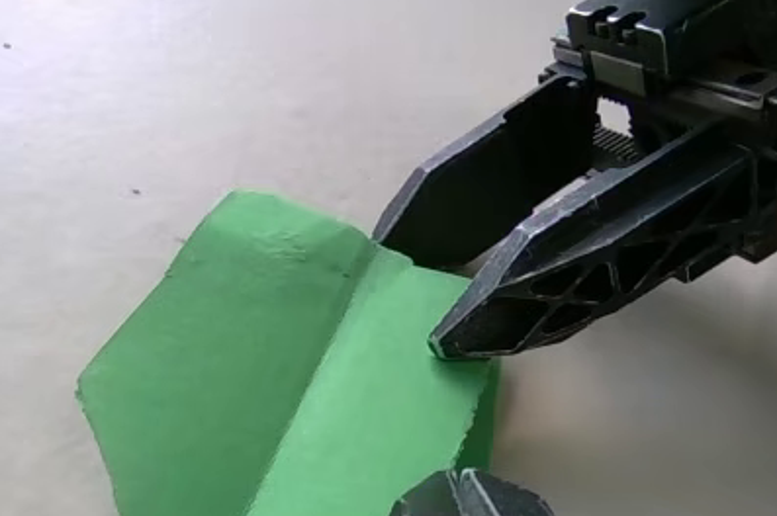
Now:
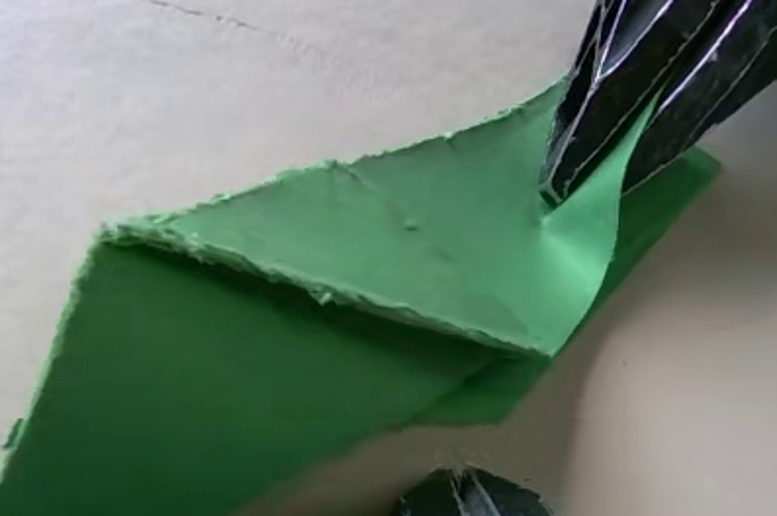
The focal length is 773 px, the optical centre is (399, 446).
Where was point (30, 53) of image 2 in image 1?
[126, 285]
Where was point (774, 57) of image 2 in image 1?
moved
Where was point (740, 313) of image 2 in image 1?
out of view
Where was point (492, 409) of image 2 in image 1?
out of view
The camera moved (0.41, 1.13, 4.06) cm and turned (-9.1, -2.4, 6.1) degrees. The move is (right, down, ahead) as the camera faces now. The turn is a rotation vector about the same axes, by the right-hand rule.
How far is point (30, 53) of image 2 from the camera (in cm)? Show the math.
In image 1: (126, 285)
Lens distortion: small
Without the rotation = (126, 285) rotated by (9.1, 2.4, -6.1) degrees = (128, 185)
Shift in y = 185 − 53 = 132 px
Pixels from centre = 185 − 446 = -261 px
Depth = (focal length × move down − pixels from centre × move ahead) / shift = (773 × 1.13 − (-261) × 4.06) / 132 = (873.49 − (-1059.66)) / 132 = 1933.15 / 132 = 14.6 cm
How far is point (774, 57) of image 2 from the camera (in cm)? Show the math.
In image 1: it moved, so can't triangulate
Estimated depth ≈ 11.9 cm
